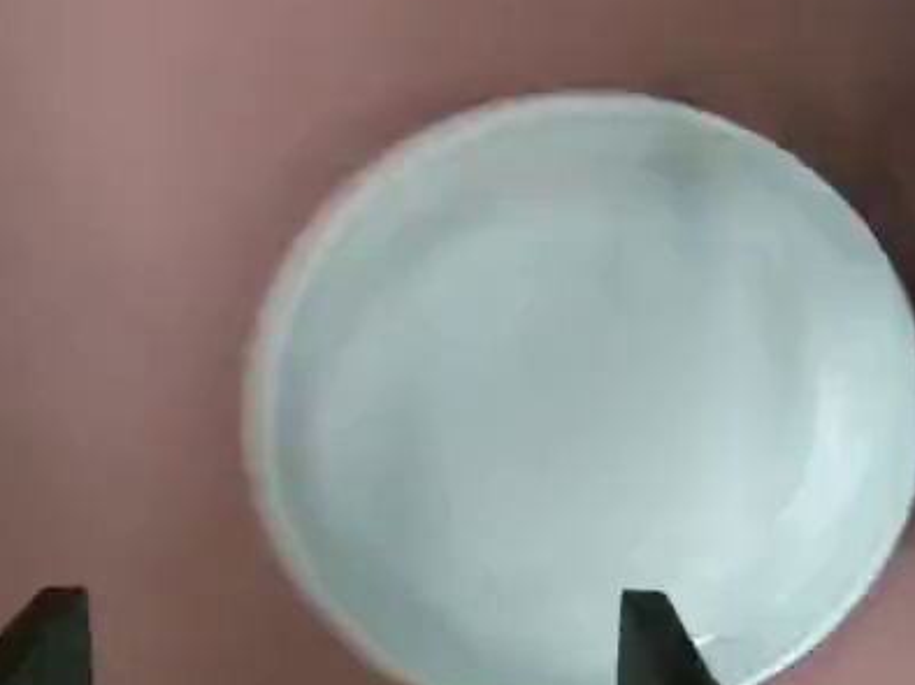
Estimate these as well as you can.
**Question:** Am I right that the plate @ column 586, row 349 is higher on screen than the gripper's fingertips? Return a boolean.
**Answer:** true

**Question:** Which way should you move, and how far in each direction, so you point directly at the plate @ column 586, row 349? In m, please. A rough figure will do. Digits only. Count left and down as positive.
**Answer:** (-0.06, -0.02)

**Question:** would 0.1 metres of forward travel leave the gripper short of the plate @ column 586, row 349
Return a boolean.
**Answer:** true

